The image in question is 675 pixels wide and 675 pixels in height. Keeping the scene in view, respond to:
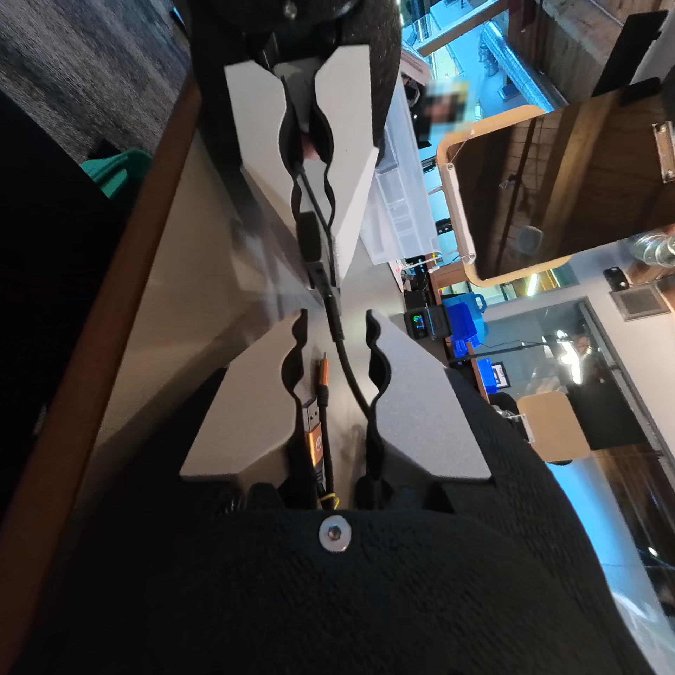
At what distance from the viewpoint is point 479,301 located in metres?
2.403

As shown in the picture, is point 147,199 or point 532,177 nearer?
point 147,199

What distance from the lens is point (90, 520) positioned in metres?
0.068

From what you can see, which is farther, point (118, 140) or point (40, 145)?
point (118, 140)

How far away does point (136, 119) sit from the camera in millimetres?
928

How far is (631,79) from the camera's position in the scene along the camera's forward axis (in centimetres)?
72.1

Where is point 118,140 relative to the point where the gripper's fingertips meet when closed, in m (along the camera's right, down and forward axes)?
(-0.661, -0.583, 0.703)

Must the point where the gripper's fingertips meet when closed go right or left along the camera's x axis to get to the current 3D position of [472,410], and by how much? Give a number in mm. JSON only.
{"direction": "right", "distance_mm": 38}

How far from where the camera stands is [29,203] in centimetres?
16.1

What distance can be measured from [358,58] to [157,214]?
0.354ft

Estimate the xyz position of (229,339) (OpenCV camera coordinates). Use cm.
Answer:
(-4.8, 0.1, 12.5)

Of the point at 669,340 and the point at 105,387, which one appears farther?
the point at 669,340

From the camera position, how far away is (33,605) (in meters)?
0.057

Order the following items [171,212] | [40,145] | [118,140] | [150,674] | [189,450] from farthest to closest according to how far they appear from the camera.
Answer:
1. [118,140]
2. [40,145]
3. [171,212]
4. [189,450]
5. [150,674]

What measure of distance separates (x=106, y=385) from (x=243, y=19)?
0.153 meters

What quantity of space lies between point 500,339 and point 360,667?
176.33 inches

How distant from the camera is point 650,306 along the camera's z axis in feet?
10.629

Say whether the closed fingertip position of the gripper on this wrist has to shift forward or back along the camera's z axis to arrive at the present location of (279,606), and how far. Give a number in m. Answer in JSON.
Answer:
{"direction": "back", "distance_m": 0.111}

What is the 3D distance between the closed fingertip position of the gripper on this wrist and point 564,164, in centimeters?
73.5

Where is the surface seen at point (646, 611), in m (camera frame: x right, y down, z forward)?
(2.764, 2.453, 2.531)

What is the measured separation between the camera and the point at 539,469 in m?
0.064

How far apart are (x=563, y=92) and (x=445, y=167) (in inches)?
238.65

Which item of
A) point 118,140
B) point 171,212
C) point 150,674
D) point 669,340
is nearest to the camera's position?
point 150,674

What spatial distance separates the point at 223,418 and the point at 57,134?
106.6 centimetres

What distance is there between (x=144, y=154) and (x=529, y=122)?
79.7 centimetres

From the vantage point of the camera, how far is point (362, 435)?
240 mm

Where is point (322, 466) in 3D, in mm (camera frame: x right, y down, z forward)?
(-9, 77, 168)
